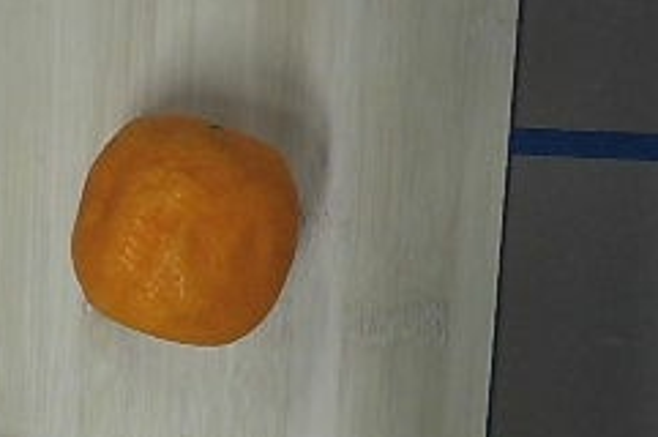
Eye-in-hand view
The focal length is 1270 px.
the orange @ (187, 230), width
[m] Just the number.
0.070
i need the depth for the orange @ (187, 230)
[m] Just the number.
0.389
